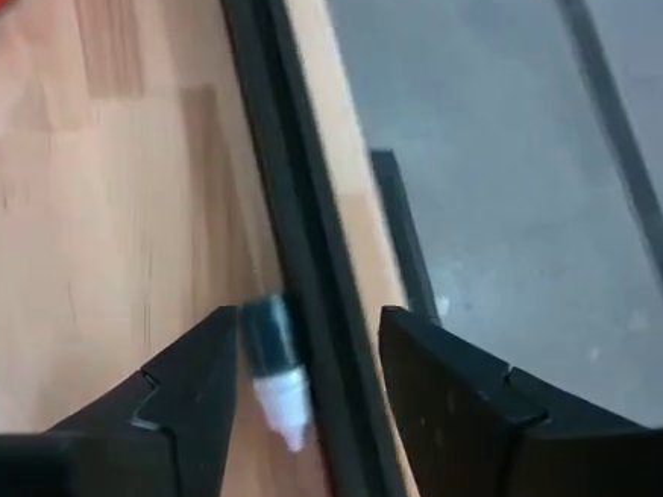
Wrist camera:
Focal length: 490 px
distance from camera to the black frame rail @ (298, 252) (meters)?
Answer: Roughly 0.162 meters from the viewpoint.
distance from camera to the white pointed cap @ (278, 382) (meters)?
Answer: Roughly 0.149 meters from the viewpoint.
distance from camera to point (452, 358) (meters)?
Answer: Roughly 0.084 meters from the viewpoint.
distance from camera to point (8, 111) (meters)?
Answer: Roughly 0.155 meters from the viewpoint.
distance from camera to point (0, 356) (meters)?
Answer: Roughly 0.141 meters from the viewpoint.
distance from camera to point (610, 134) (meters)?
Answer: Roughly 1.397 meters from the viewpoint.
